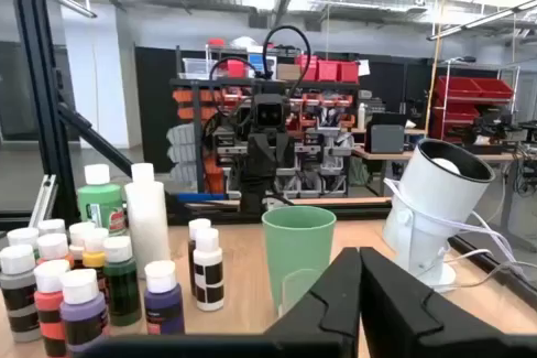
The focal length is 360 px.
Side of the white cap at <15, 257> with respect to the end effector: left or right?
Left

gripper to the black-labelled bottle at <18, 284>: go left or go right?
Left

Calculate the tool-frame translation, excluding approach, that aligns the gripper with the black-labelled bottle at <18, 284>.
Left: 317 millimeters, down: 149 millimeters

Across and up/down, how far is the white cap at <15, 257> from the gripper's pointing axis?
Left: 318 millimeters, down: 122 millimeters

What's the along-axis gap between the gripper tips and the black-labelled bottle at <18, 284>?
Around 209 millimeters

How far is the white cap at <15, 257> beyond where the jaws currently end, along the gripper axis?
Around 217 millimeters

